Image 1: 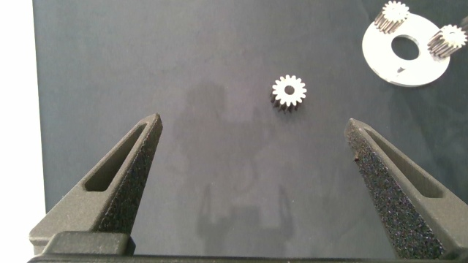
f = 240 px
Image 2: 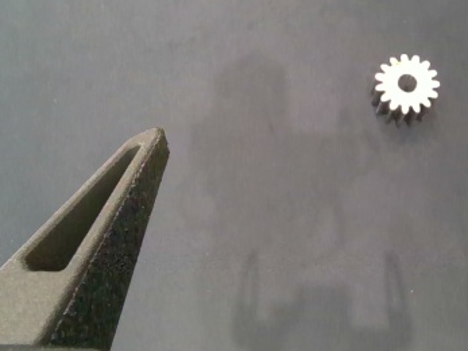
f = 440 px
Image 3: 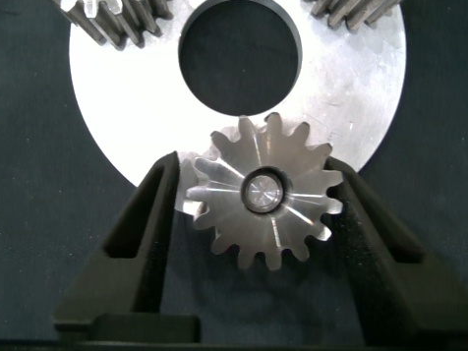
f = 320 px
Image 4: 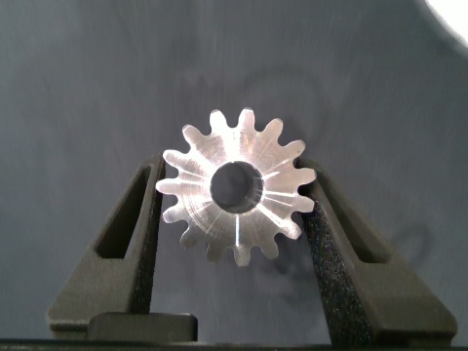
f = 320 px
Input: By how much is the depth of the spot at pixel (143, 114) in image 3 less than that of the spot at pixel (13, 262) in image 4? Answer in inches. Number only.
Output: 2.3
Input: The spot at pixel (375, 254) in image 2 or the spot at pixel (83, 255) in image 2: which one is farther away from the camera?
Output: spot at pixel (375, 254) in image 2
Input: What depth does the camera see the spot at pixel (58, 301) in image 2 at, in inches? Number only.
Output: 3.0
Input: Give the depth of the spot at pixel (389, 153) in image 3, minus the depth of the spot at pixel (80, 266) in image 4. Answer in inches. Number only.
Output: 3.0
